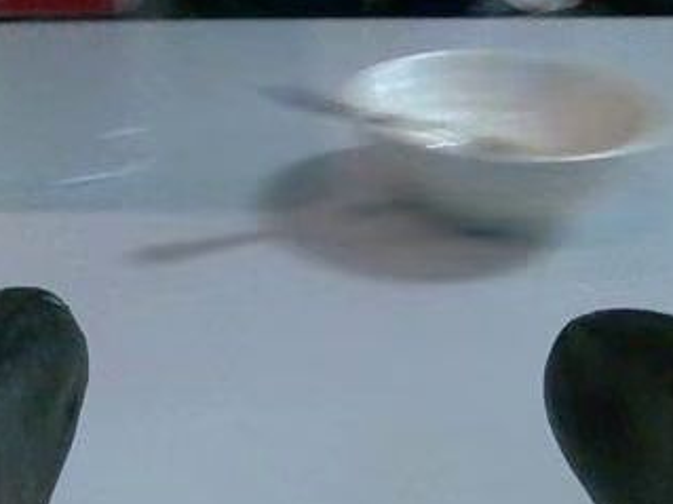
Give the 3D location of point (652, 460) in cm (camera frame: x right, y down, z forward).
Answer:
(3.0, 2.0, 8.5)

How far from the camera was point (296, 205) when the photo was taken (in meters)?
0.47

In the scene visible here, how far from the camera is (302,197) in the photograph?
0.47m

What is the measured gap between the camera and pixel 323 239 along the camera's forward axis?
0.44 metres

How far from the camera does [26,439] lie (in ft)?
0.26

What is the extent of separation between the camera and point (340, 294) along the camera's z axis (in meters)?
0.39

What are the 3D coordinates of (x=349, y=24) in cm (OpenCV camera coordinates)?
(1.0, -21.2, 80.5)

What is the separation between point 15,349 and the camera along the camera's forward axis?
81mm

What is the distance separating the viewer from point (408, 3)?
35.53 inches

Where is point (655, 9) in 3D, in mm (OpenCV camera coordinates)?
(320, -245, 903)

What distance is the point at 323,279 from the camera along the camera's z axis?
403mm

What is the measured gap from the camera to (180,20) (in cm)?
87.9
